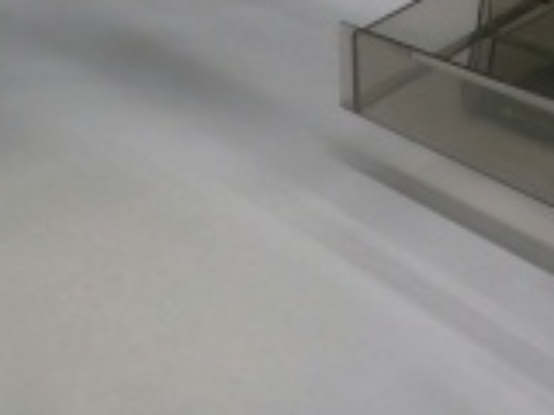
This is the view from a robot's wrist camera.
Of the two, point (472, 95) and point (254, 129), which is closest to the camera?
a: point (472, 95) b: point (254, 129)
a
Depth check: which is nearer the camera, point (299, 91) or point (406, 402)?
a: point (406, 402) b: point (299, 91)
a
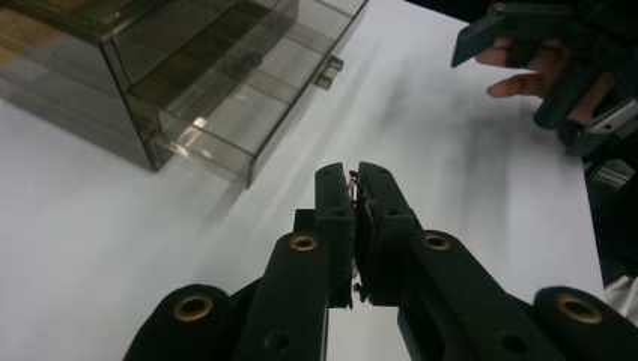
Of the two, point (322, 29) and point (309, 197), which is closest to the camera?
a: point (309, 197) b: point (322, 29)
a
Depth check: which is nearer the camera, point (593, 235) or point (116, 321)?
a: point (593, 235) b: point (116, 321)
b
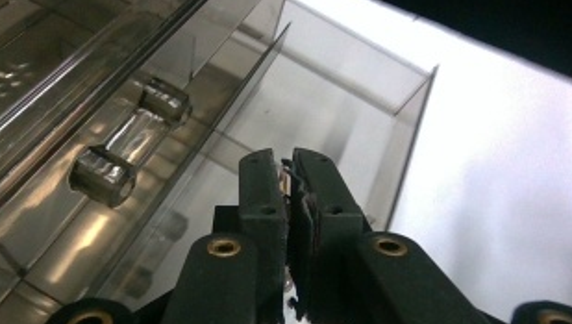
Of the two, point (437, 245) and point (347, 302), which is closest to the camera?
a: point (347, 302) b: point (437, 245)
a
Depth check: which is nearer the camera, point (152, 93) or point (467, 150)?
a: point (152, 93) b: point (467, 150)
a
